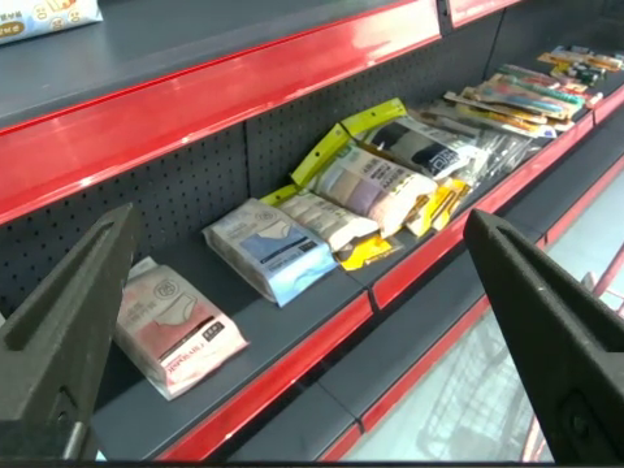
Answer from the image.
the point at (425, 393) depth (centimetres):
111
distance the point at (555, 70) to the point at (450, 293) (centimetres):
73
the point at (489, 30) distance from viewpoint (centimetres):
117
viewer distance to the point at (216, 423) (centimetres):
53
the point at (450, 293) distance from lens (centimetres):
118
camera-nearest of the point at (555, 70) and the point at (421, 104):
point at (421, 104)
the point at (294, 287) z-depth (centimetres):
65
